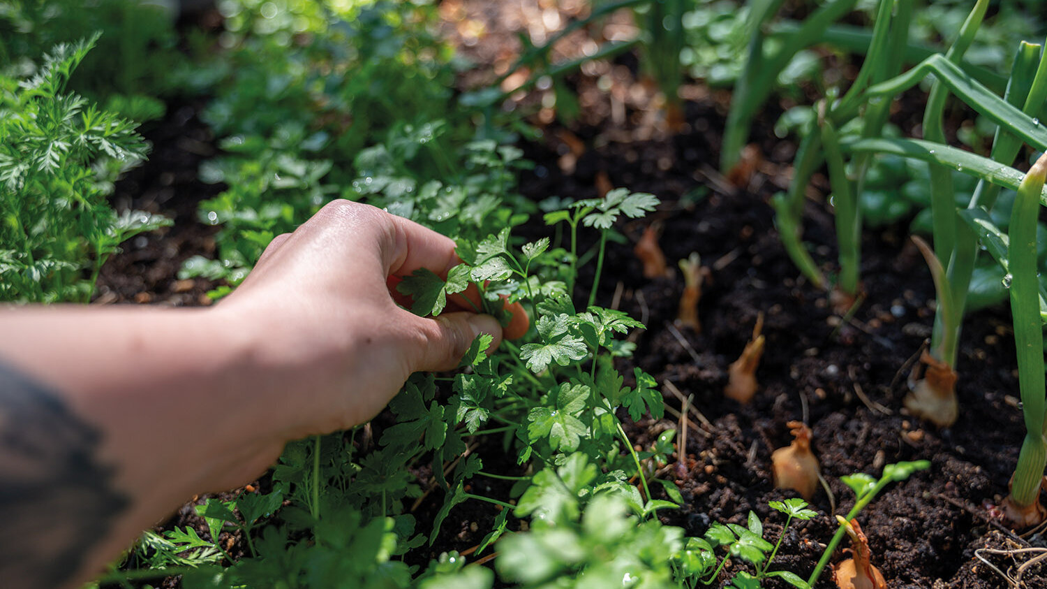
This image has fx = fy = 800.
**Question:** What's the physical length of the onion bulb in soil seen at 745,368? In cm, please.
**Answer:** 5.5

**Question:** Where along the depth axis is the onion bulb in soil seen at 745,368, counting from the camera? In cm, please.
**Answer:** 48.9

